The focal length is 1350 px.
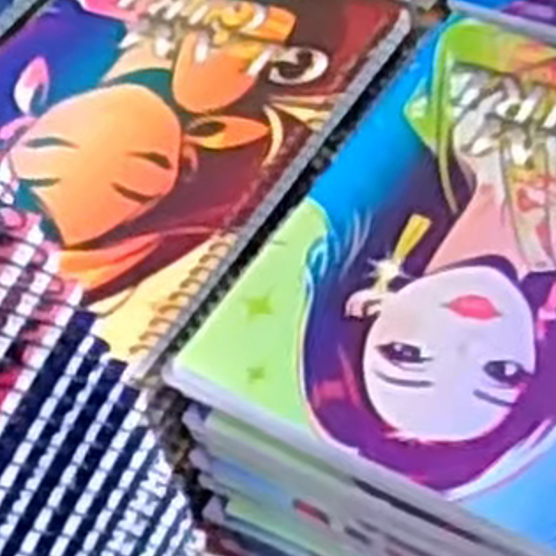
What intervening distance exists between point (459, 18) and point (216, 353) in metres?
0.189

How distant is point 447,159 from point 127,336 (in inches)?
5.38

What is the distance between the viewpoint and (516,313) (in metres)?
0.461

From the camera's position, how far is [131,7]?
0.588 m

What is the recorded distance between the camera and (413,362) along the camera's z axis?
17.85 inches

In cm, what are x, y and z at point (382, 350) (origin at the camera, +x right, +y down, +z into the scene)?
(3.5, 2.4, 45.7)

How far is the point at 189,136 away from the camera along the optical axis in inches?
20.89

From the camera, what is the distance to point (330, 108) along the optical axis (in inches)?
20.93

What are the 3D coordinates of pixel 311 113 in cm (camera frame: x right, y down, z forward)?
(1.3, -6.5, 53.2)

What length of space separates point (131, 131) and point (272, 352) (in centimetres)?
12.6

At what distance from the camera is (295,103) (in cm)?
53.8

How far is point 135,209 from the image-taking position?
51.3 cm

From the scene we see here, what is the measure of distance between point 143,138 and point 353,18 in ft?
0.343

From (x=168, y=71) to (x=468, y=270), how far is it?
165 mm

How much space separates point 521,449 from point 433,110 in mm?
153

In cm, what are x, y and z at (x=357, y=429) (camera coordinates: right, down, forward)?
(2.6, 4.9, 43.9)

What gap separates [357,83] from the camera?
0.539m

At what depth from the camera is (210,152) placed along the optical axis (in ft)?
1.723
